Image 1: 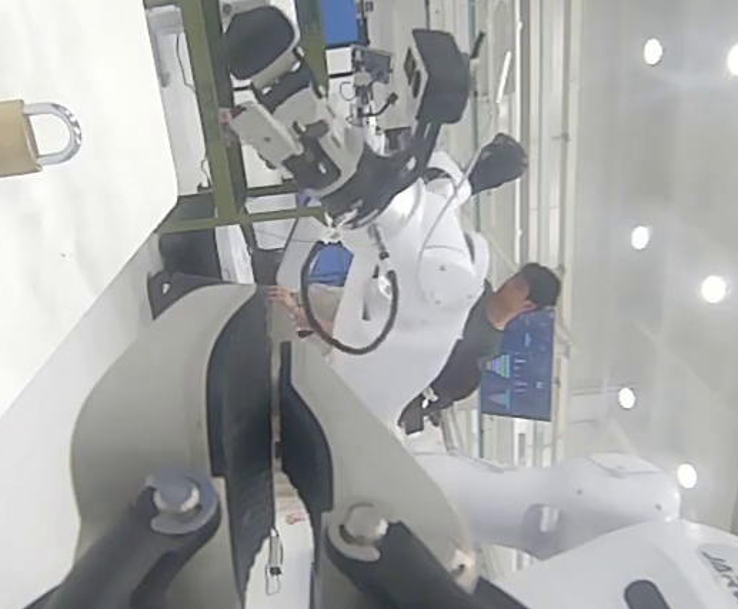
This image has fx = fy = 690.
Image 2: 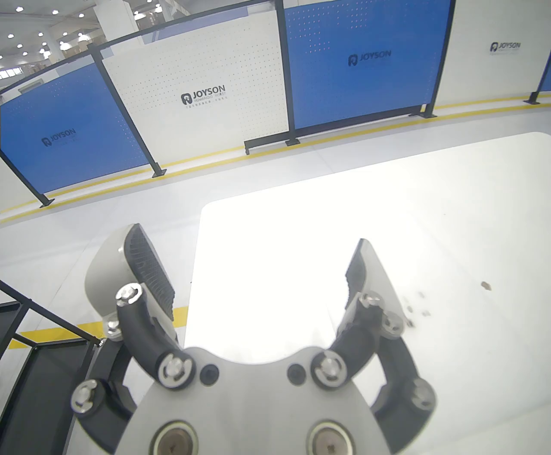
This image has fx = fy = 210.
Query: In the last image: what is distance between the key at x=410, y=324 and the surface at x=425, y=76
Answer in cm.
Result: Just about 258 centimeters.
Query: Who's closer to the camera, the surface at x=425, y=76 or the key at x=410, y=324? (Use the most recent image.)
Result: The key at x=410, y=324 sits closer.
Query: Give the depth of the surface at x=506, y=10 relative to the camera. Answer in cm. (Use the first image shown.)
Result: About 554 centimeters.
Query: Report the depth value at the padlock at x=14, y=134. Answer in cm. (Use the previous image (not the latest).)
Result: 40 centimeters.
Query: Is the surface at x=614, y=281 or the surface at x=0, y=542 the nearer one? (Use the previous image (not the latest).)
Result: That's the surface at x=0, y=542.
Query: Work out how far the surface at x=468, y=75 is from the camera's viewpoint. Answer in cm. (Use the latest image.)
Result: Estimated at 179 centimeters.
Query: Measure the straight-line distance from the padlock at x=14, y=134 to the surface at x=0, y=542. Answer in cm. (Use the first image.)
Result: It comes to 138 centimeters.
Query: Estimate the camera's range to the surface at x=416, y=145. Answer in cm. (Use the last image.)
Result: The depth is 170 centimeters.
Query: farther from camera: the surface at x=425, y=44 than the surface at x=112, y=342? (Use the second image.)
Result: Yes
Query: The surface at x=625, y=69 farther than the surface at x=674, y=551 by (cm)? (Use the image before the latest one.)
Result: By about 482 centimeters.
